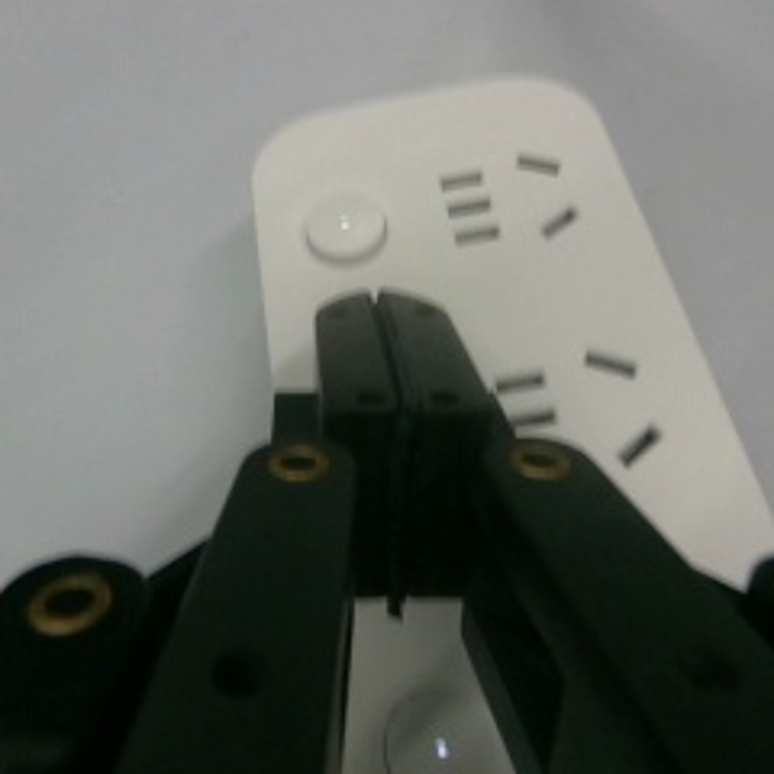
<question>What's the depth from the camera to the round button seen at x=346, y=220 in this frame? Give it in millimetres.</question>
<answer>Approximately 132 mm.</answer>
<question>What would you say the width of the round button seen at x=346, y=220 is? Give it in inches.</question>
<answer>About 0.6 in.</answer>
